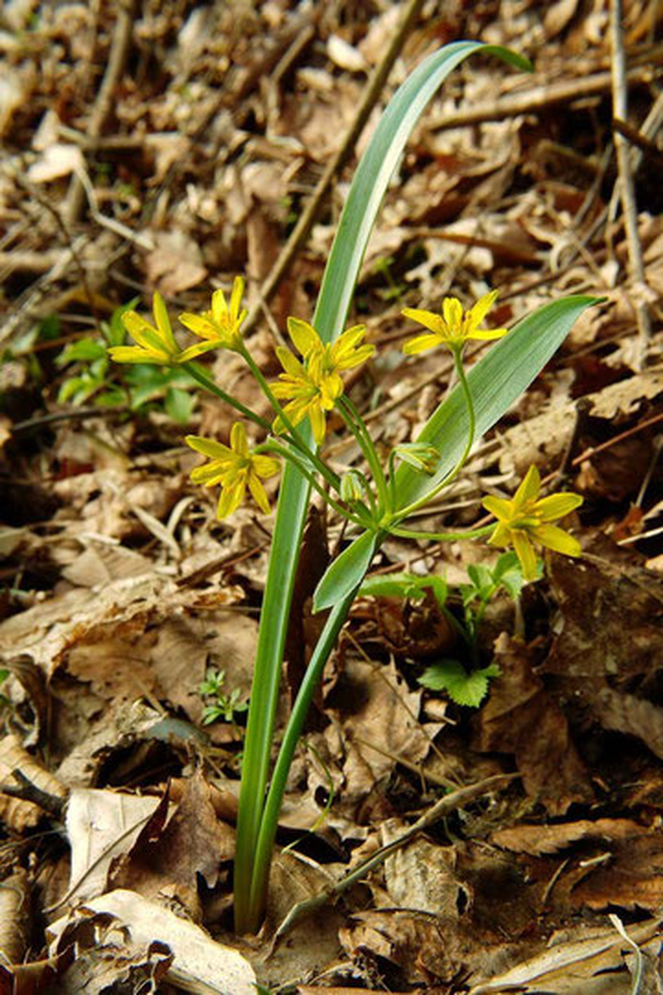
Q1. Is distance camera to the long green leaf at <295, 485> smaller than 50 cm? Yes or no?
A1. Yes.

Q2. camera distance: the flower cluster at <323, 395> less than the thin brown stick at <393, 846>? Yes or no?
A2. Yes.

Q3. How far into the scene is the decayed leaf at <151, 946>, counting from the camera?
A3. 24.6 cm.

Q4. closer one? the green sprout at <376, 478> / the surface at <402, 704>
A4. The green sprout at <376, 478>.

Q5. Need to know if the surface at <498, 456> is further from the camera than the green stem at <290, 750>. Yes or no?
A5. Yes.

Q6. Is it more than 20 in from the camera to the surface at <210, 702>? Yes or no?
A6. No.

